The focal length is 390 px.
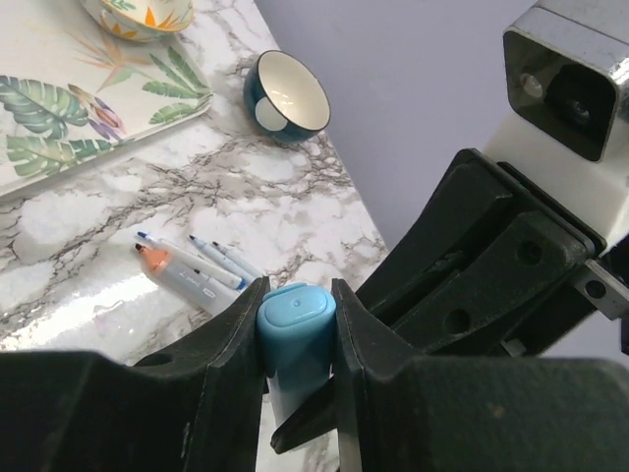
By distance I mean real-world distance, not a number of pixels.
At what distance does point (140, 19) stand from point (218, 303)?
32.1cm

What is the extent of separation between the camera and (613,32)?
10.0 centimetres

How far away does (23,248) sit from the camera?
0.930ft

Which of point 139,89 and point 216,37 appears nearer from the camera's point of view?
point 139,89

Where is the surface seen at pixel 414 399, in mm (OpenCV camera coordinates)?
(10, 16, 38)

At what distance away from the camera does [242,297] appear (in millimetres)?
122

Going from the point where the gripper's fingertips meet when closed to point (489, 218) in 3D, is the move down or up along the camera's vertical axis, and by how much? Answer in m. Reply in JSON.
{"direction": "up", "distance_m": 0.026}

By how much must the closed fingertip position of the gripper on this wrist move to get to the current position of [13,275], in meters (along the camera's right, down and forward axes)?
(-0.212, 0.006, 0.124)

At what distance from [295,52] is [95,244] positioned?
0.47 m

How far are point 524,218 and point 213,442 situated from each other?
110mm

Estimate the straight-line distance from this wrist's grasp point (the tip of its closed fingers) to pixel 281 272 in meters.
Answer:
0.29

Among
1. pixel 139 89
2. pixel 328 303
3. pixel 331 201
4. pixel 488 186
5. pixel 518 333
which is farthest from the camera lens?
pixel 331 201

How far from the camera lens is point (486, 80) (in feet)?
1.59

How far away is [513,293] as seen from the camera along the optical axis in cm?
12.3

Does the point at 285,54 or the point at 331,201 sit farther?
the point at 331,201

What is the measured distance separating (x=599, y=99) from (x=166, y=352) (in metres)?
0.13

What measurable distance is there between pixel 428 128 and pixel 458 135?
0.04 m

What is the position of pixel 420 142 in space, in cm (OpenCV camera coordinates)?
(15.0, -14.4, 55.9)

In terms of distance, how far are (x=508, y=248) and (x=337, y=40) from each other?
21.88 inches

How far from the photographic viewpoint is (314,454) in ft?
1.25

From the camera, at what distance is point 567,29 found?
106 mm

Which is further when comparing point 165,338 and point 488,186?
point 165,338

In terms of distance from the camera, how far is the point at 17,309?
0.880 feet

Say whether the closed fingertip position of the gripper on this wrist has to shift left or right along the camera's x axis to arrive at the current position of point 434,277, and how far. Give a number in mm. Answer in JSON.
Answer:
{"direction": "right", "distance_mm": 51}

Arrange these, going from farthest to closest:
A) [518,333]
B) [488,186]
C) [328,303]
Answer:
[518,333]
[488,186]
[328,303]

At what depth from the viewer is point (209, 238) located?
39.2 centimetres

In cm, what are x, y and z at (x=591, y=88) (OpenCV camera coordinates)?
(7.7, -4.2, 10.6)
